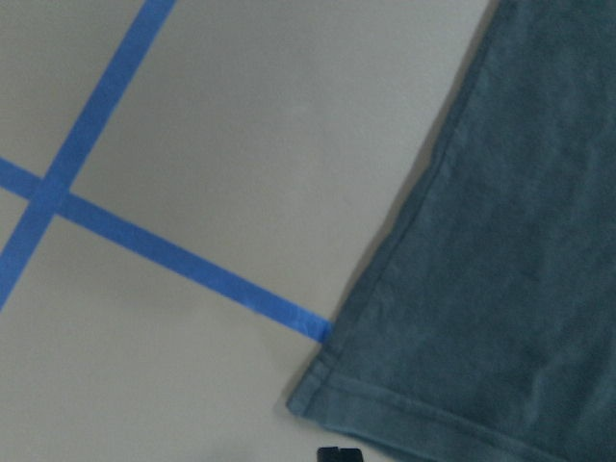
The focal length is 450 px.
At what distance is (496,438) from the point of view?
209 millimetres

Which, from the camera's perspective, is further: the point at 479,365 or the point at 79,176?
the point at 479,365

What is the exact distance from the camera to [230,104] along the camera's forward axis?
18.2 cm

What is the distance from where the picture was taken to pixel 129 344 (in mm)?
179

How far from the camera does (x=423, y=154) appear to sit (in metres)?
0.195

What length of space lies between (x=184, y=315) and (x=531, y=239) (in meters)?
0.160

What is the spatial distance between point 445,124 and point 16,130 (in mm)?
173

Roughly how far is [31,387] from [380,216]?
0.156 metres

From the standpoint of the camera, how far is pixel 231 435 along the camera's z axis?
18.7 centimetres

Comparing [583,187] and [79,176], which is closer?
[79,176]

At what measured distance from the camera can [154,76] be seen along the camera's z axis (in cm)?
17.7

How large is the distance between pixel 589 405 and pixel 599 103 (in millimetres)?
146

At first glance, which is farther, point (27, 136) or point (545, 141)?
point (545, 141)

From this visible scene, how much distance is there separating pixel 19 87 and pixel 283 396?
0.161 meters

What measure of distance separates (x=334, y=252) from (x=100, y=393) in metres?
0.110

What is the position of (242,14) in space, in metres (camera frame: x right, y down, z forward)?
(-0.027, -0.089, 0.181)

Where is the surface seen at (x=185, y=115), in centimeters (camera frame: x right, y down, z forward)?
(-4.9, -4.7, 17.9)

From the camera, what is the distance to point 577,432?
0.216 meters

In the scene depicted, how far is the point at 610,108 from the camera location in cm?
21.4

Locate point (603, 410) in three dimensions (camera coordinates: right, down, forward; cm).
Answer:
(14.4, 8.6, 21.6)

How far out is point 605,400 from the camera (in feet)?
0.709
